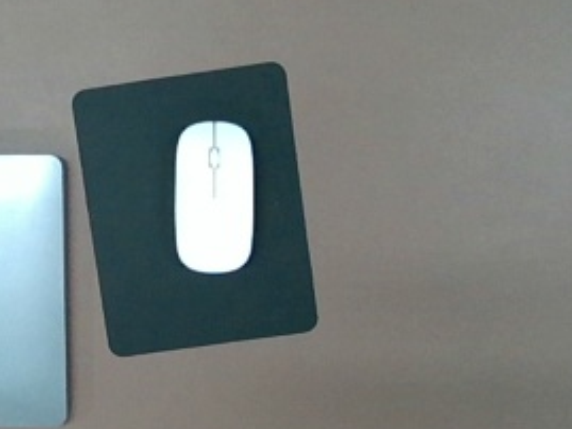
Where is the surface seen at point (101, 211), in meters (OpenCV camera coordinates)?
(-0.143, -0.002, 0.625)

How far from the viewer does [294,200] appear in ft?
2.094

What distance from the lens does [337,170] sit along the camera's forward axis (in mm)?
641

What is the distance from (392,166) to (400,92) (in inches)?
2.22

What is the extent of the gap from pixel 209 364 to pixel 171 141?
17.6 centimetres

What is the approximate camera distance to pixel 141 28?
0.623 metres

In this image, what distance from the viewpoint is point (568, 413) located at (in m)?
0.667

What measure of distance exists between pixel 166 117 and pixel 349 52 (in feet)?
0.482

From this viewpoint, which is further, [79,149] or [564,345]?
[564,345]

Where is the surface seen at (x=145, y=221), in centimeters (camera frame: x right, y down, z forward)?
(-10.9, 0.6, 62.9)

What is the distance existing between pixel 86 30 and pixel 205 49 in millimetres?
91

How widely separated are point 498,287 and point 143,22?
34.0 cm

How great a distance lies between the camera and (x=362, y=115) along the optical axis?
641 mm

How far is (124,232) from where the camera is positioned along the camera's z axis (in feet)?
2.059

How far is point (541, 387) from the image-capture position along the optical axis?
0.663 meters

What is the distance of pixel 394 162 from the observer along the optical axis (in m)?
0.645

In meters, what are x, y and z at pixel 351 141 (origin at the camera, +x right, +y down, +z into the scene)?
(0.048, -0.055, 0.641)

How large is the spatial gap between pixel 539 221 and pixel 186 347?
0.289 meters

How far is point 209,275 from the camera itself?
0.635 meters
